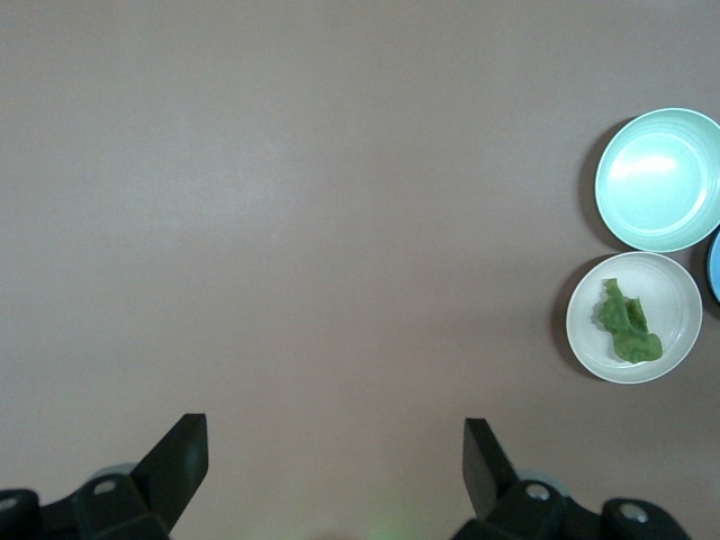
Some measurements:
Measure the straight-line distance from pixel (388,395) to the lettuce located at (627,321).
roughly 36 cm
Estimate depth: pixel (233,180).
roughly 63 cm
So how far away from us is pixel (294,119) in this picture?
roughly 62 cm
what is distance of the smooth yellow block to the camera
I don't see a smooth yellow block.
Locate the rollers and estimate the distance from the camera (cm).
No rollers in view, so I can't say.
